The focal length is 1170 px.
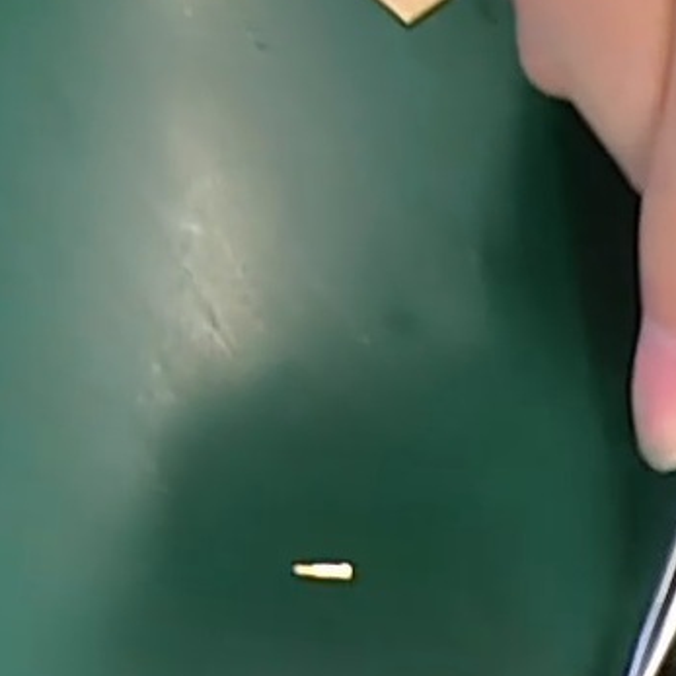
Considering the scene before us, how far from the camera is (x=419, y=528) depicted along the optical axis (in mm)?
237

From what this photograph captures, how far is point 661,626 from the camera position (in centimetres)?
11.3

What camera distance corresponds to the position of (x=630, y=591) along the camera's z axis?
0.134m

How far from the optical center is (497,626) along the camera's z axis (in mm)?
223

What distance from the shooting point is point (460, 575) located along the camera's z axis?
0.761ft

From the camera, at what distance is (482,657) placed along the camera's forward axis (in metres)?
0.225
